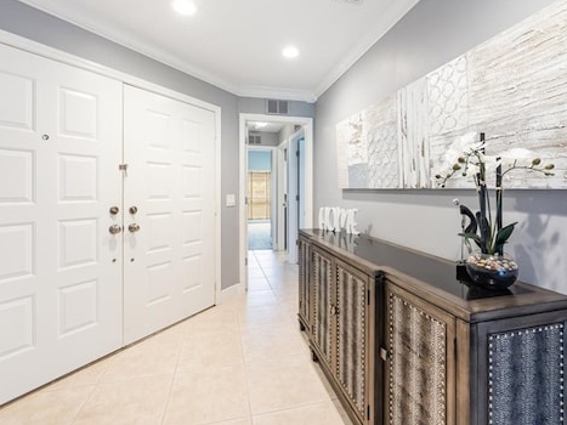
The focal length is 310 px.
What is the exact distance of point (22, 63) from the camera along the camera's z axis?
1771 mm

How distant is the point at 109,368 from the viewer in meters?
2.22

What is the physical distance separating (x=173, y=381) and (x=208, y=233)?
145 cm

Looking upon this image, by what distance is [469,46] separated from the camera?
4.60 feet

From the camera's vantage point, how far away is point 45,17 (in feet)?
6.13

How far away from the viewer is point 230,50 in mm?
2594

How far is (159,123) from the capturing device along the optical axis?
262 cm

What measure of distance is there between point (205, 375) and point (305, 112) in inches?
117

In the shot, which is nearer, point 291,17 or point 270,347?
point 291,17

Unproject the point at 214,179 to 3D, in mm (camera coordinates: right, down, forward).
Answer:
(-745, -370, 3247)

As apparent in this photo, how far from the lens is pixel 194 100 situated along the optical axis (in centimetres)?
295

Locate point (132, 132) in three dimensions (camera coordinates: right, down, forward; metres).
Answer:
(-1.22, -0.65, 2.42)

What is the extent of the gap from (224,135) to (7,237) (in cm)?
209

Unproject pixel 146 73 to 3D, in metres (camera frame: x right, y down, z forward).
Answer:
(-1.16, -1.19, 2.51)

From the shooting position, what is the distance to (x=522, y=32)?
3.66ft

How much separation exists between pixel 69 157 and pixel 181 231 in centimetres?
114

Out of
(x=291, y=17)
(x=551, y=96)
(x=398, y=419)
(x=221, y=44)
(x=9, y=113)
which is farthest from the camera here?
(x=221, y=44)

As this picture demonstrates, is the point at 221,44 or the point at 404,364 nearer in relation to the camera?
the point at 404,364

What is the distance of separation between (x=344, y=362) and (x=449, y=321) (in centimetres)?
91

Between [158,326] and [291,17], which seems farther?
[158,326]

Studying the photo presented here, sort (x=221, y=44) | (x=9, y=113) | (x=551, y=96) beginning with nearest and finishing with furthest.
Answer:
(x=551, y=96), (x=9, y=113), (x=221, y=44)

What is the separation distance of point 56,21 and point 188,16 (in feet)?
2.79

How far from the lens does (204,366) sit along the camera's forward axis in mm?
2257
